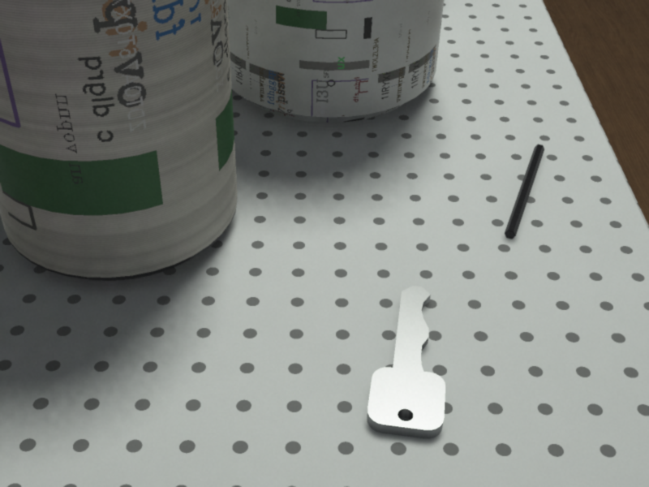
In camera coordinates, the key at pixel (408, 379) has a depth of 227 mm.
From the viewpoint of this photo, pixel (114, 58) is 210 mm away.
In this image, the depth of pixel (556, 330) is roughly 247 mm.
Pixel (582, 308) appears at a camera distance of 254 mm.
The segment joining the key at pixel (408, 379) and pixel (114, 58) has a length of 110 mm.
